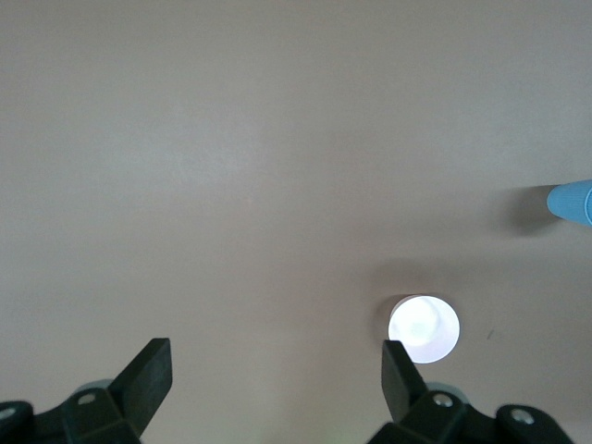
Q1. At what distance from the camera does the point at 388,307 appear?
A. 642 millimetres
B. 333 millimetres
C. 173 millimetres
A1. A

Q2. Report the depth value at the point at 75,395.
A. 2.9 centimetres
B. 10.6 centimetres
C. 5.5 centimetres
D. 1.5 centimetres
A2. B

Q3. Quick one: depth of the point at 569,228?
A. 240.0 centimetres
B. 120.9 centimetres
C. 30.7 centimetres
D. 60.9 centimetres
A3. D

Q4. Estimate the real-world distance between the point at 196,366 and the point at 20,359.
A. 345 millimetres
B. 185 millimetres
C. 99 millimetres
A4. A

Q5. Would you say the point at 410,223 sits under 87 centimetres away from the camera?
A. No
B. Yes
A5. B

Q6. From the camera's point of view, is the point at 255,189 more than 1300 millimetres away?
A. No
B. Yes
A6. A

